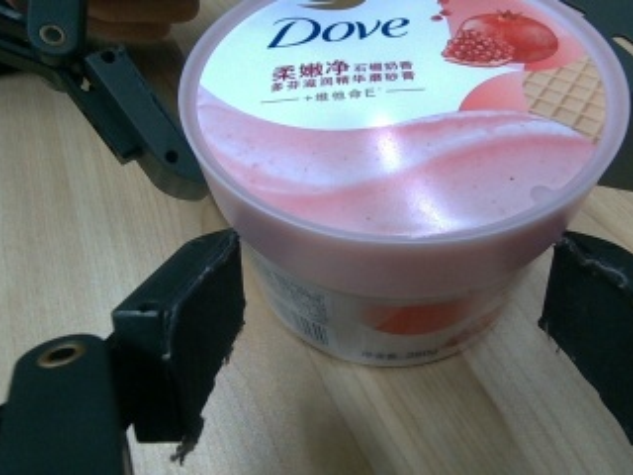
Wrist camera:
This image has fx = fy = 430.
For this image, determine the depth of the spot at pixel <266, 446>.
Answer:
Approx. 4.7in
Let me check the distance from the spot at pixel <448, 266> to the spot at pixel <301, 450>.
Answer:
Approx. 3.1in
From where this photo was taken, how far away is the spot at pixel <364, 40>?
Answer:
Approx. 3.4in
